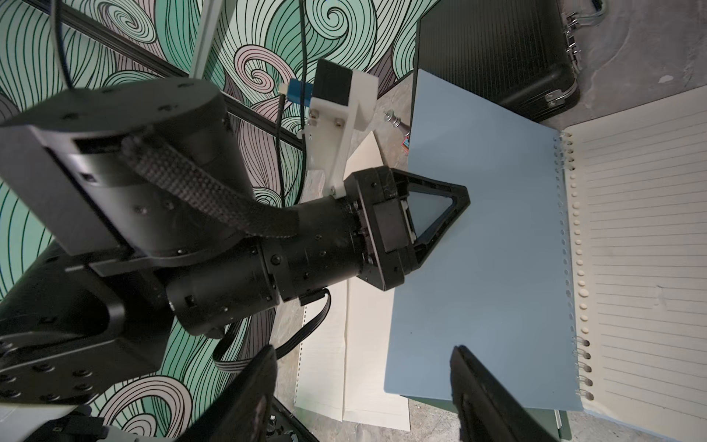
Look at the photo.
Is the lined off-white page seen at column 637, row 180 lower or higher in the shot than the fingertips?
The lined off-white page seen at column 637, row 180 is higher in the shot.
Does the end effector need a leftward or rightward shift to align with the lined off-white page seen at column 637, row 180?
Right, judging by the image.
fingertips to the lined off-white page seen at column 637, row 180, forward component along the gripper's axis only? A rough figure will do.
16 cm.
